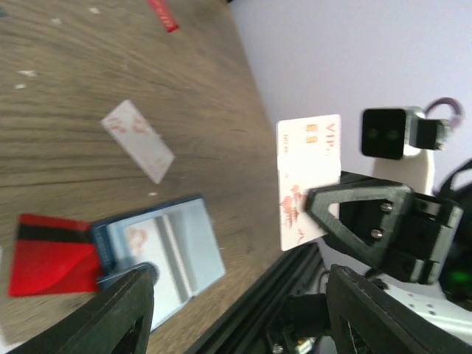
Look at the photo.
To stretch a string straight from the camera to one object, which needs the longer string, the white credit card near (308, 144) or the white VIP card near (125, 123)?
=> The white VIP card.
Judging sizes from this photo as if everything were the same distance away, would you underestimate or overestimate the size of the white credit card near (308, 144) relative to the white VIP card near (125, 123)?
=> Overestimate.
Which way, right or left in the image, would the white VIP card near (125, 123) be shoved if the white credit card near (308, 144) were pushed straight into it?
=> Left.
Is this statement false or true: the white VIP card near (125, 123) is not to the right of the white credit card near (308, 144)?
=> True.
